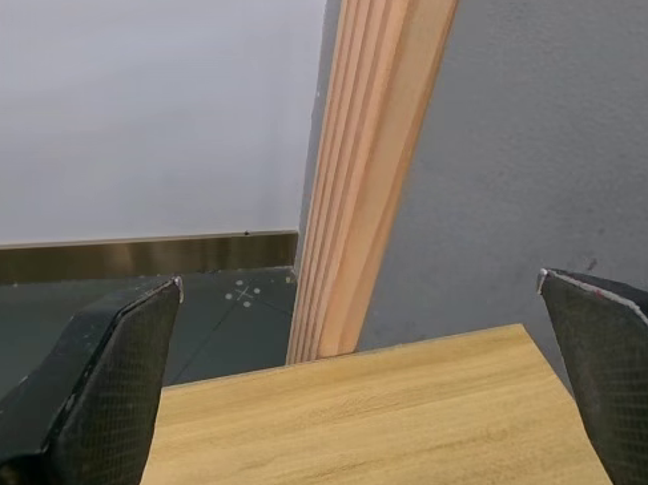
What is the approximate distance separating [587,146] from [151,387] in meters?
0.47

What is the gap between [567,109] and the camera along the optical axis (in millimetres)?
438

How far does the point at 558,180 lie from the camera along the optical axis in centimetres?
49.1

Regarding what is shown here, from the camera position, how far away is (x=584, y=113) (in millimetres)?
441

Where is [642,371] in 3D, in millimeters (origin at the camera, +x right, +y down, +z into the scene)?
(46, 19, 75)

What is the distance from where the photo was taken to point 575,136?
1.503ft

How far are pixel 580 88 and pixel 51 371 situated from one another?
0.46 metres

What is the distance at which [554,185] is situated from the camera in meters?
0.49

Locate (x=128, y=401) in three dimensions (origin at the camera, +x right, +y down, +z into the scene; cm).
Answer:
(-2.9, 2.4, 7.8)

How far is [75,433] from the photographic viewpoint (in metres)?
0.06

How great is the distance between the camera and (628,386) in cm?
7.9

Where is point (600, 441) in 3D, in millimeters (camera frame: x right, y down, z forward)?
(47, 34, 89)

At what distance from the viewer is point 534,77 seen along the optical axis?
0.42 meters

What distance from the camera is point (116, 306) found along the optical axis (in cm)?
8.0
